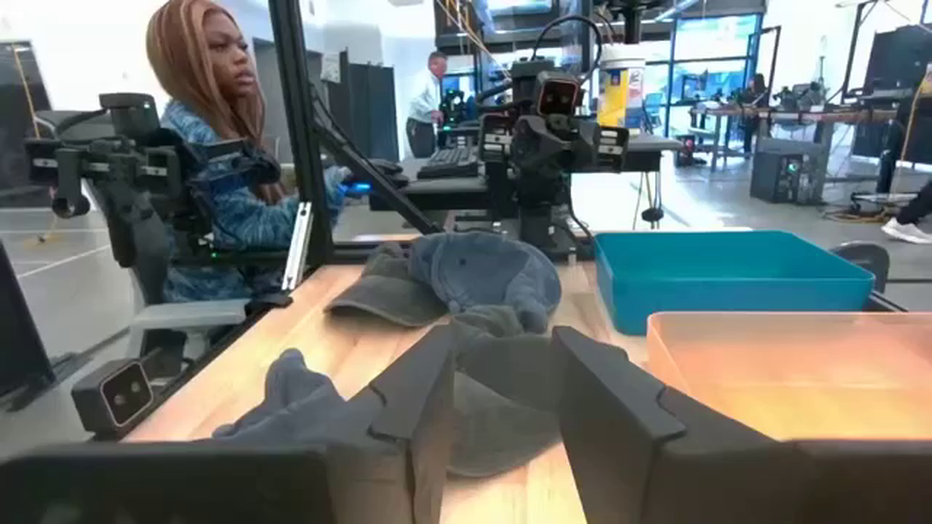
1. Along the line the hand is pointing, how far ahead of the fingertips does the stitched brim seen at (506, 431) lie? [centimetres]
Around 17.4 centimetres
